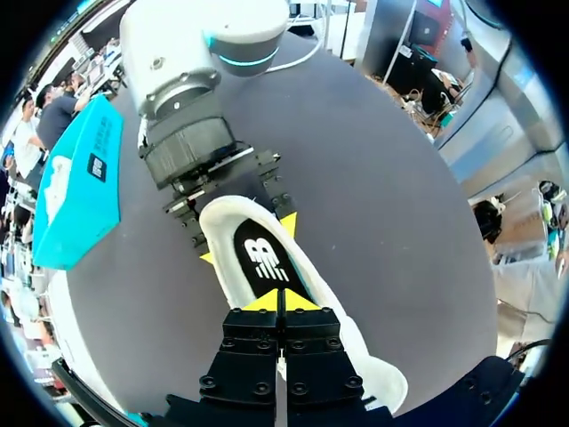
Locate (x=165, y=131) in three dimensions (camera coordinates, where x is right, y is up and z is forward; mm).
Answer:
(-95, 70, 119)

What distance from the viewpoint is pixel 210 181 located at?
16.4cm

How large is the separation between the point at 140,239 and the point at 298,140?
1.038ft

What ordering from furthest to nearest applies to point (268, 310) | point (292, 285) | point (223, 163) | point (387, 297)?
1. point (387, 297)
2. point (292, 285)
3. point (223, 163)
4. point (268, 310)

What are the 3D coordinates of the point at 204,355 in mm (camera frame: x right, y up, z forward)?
(-114, -198, 201)

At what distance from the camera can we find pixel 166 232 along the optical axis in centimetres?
25.3

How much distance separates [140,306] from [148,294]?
1.40 inches

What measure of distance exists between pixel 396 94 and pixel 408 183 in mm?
1858

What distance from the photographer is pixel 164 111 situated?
0.405ft

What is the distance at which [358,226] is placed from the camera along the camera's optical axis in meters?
0.247

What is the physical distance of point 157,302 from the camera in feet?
0.731

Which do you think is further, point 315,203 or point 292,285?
point 315,203

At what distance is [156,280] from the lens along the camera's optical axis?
0.232 m

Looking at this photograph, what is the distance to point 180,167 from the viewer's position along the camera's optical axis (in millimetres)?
98

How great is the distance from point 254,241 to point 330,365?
6.30 inches

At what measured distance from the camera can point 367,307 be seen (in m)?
0.216

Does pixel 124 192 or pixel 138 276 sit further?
pixel 124 192
